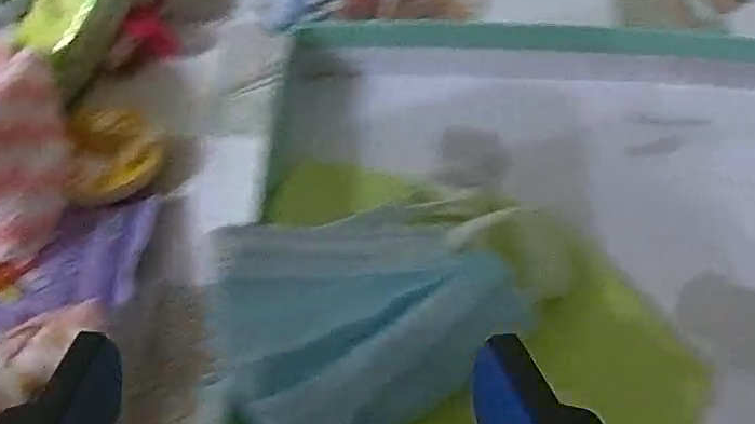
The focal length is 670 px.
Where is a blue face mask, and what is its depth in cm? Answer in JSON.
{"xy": [347, 329], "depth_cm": 17.8}
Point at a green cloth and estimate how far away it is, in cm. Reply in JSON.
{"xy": [611, 358], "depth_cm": 19.6}
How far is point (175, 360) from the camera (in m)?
0.23
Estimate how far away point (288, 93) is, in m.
0.25
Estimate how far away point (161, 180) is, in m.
0.27
